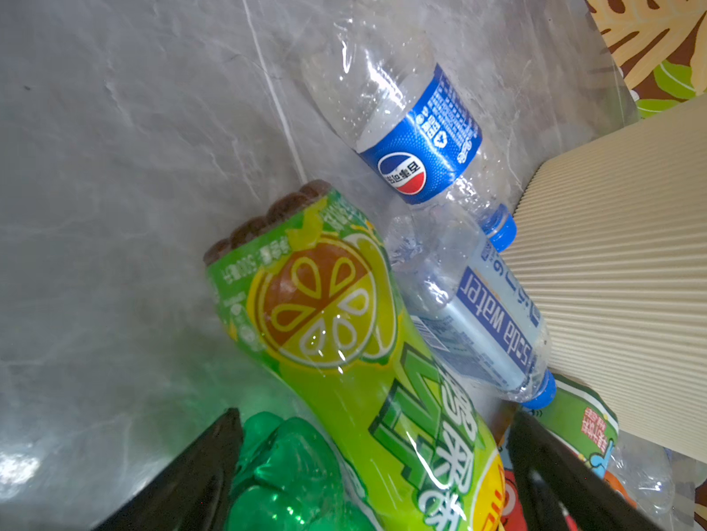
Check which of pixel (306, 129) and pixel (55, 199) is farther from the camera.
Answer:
pixel (306, 129)
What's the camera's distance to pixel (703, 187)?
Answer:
approx. 5.7 in
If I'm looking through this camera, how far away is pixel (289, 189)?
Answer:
approx. 6.3 in
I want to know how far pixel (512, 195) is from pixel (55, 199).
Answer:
approx. 11.4 in
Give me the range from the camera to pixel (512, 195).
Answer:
approx. 10.1 in
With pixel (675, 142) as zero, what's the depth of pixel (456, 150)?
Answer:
approx. -1.1 in
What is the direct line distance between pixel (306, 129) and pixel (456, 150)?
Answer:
approx. 3.2 in
